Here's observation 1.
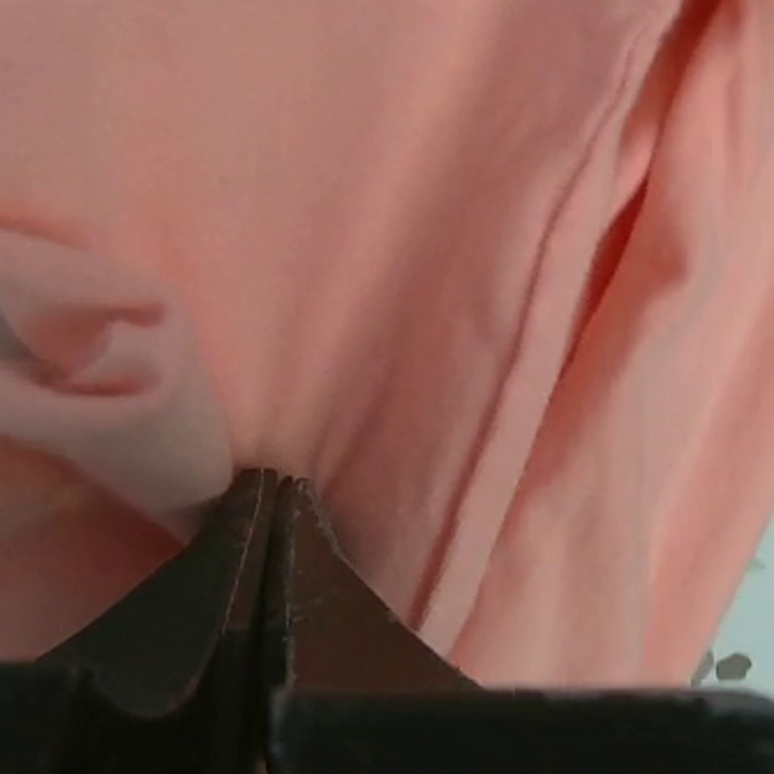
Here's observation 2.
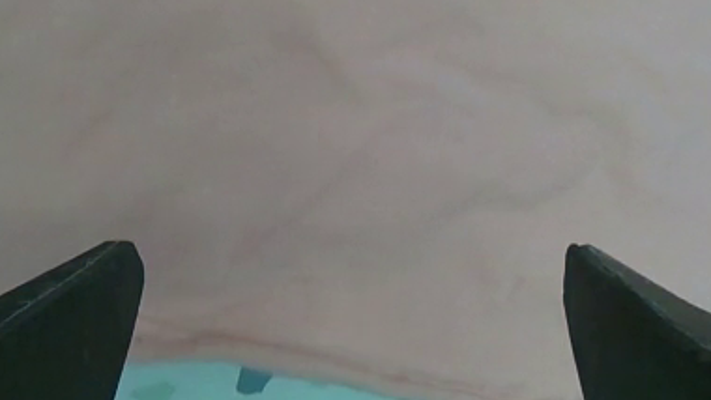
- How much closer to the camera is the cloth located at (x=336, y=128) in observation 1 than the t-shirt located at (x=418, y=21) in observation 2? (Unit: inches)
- 4.8 inches
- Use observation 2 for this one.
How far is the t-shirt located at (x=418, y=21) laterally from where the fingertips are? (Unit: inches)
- Right: 0.8 inches
